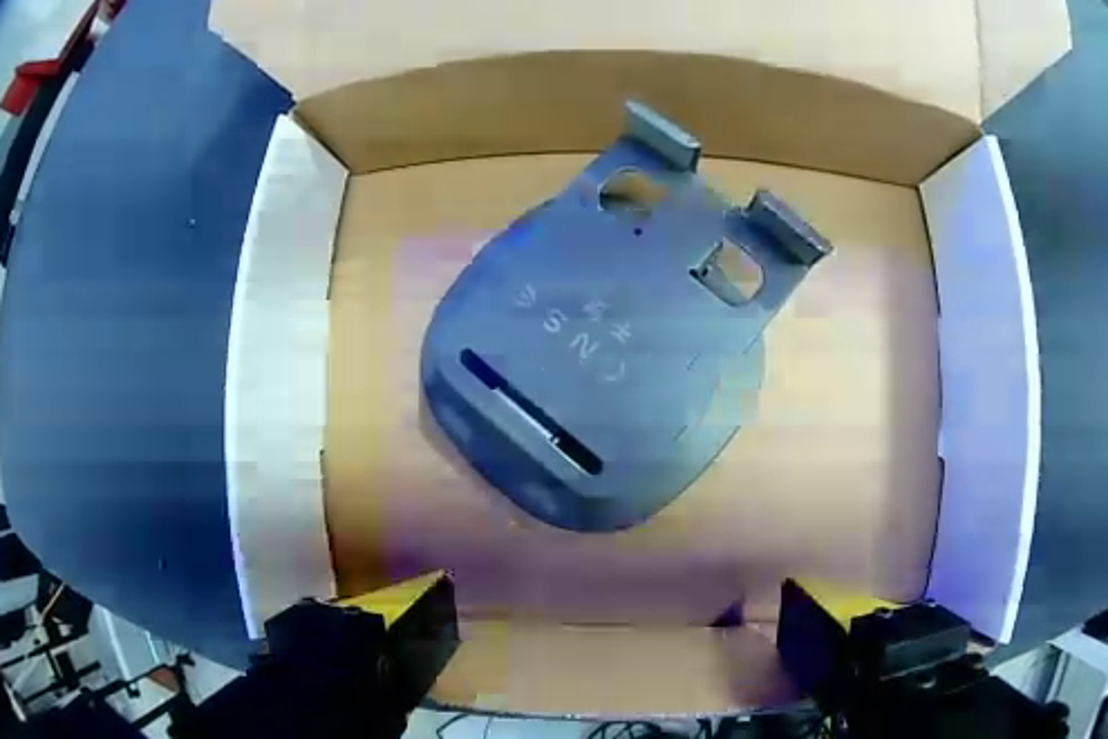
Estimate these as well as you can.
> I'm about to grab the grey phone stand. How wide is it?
6.9 centimeters
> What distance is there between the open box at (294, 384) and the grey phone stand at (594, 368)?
8.6 centimeters
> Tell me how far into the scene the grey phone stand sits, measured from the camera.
9.9 centimeters
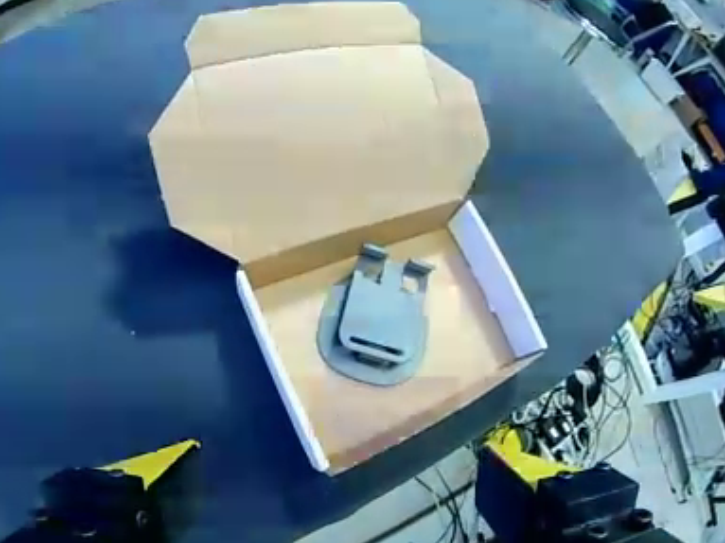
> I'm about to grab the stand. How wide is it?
7.7 centimeters
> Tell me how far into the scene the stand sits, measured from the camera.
28.1 centimeters
